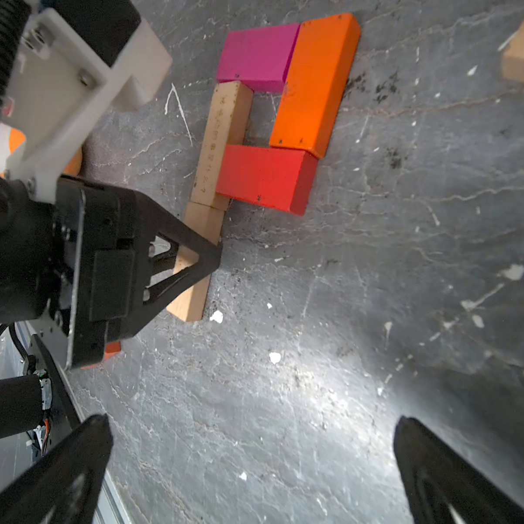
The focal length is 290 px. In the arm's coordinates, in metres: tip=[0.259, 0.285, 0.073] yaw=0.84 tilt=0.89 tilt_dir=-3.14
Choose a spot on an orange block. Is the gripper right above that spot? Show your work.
Orange block: at (329, 37)
Where the gripper would land: (340, 390)
Gap right in the picture ≈ 0.010 m (as if seen from straight overhead; perspective puts the point's pixel left of the landing spot)
Gap up in the picture ≈ 0.159 m
Picture right, in the arm's axes = (cos(yaw), sin(yaw)) = (cos(0.84), sin(0.84)) = (0.667, 0.745)
Picture up, in the arm's axes = (-sin(yaw), cos(yaw)) = (-0.745, 0.667)
Move = gap right * picture right + gap up * picture up = 0.010 * (0.667, 0.745) + 0.159 * (-0.745, 0.667) = (-0.112, 0.114) m
New position = tip + move = (0.259, 0.285) + (-0.112, 0.114) = (0.147, 0.399) m
Length of the move = sqrt((-0.112)^2 + 0.114^2) = 0.160 m
Lined up (within 0.02 m)? 0.160 >= 0.02, so no
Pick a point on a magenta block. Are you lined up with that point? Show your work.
Magenta block: at (256, 57)
Where the gripper would land: (340, 390)
Gap right in the picture ≈ -0.035 m
Gap up in the picture ≈ 0.174 m
Picture right, in the arm's axes = (cos(yaw), sin(yaw)) = (cos(0.84), sin(0.84)) = (0.667, 0.745)
Picture up, in the arm's axes = (-sin(yaw), cos(yaw)) = (-0.745, 0.667)
Move = gap right * picture right + gap up * picture up = -0.035 * (0.667, 0.745) + 0.174 * (-0.745, 0.667) = (-0.153, 0.090) m
New position = tip + move = (0.259, 0.285) + (-0.153, 0.090) = (0.106, 0.375) m
Length of the move = sqrt((-0.153)^2 + 0.090^2) = 0.178 m
Lined up (within 0.02 m)? 0.178 >= 0.02, so no
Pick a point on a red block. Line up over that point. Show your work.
Red block: at (264, 177)
Where the gripper would land: (340, 390)
Gap right in the picture ≈ -0.030 m
Gap up in the picture ≈ 0.104 m
Picture right, in the arm's axes = (cos(yaw), sin(yaw)) = (cos(0.84), sin(0.84)) = (0.667, 0.745)
Picture up, in the arm's axes = (-sin(yaw), cos(yaw)) = (-0.745, 0.667)
Move = gap right * picture right + gap up * picture up = -0.030 * (0.667, 0.745) + 0.104 * (-0.745, 0.667) = (-0.097, 0.047) m
New position = tip + move = (0.259, 0.285) + (-0.097, 0.047) = (0.162, 0.332) m
Length of the move = sqrt((-0.097)^2 + 0.047^2) = 0.108 m
Lined up already (within 0.02 m)? 0.108 >= 0.02, so no
